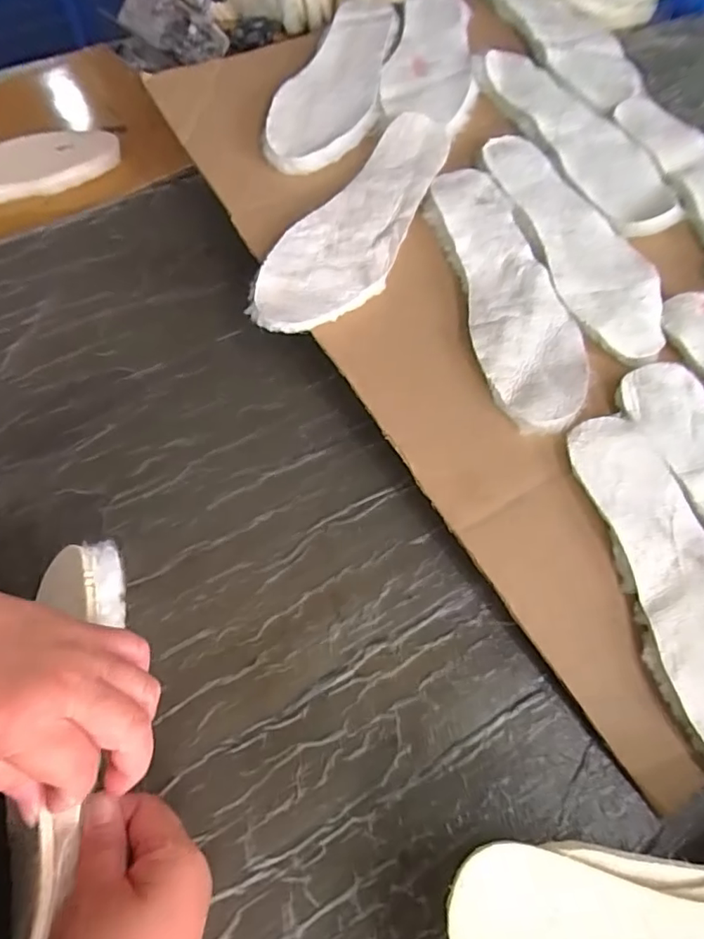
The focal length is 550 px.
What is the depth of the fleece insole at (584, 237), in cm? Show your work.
Edges: (481, 158), (665, 345)
Physical size ~ 24.6 cm
Size in the image = sqrt((665 - 481)**2 + (345 - 158)**2) = 262 px
Depth = focal length * physical size / size in the image = 550 * 24.6 / 262 = 51.6 cm
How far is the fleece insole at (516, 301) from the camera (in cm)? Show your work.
Edges: (452, 172), (566, 429)
Physical size ~ 24.8 cm
Size in the image = sqrt((566 - 452)**2 + (429 - 172)**2) = 281 px
Depth = focal length * physical size / size in the image = 550 * 24.8 / 281 = 48.5 cm
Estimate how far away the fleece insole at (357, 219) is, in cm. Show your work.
Edges: (448, 134), (259, 327)
Physical size ~ 24.9 cm
Size in the image = sqrt((448 - 259)**2 + (327 - 134)**2) = 270 px
Depth = focal length * physical size / size in the image = 550 * 24.9 / 270 = 50.7 cm
